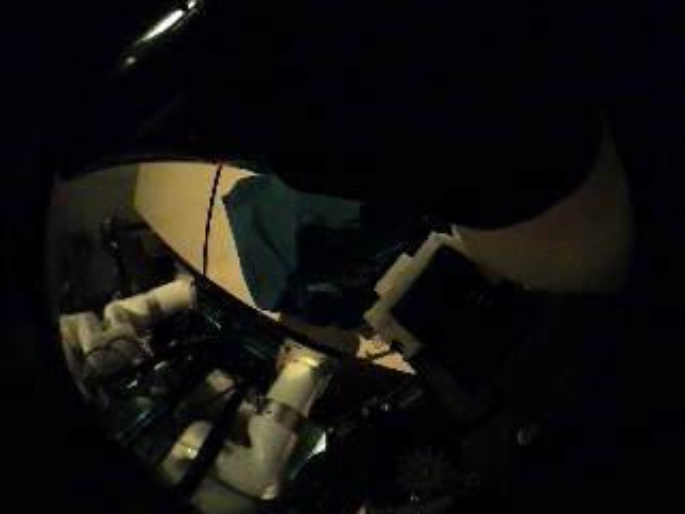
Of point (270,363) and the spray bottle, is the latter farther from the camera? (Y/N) Not in the image
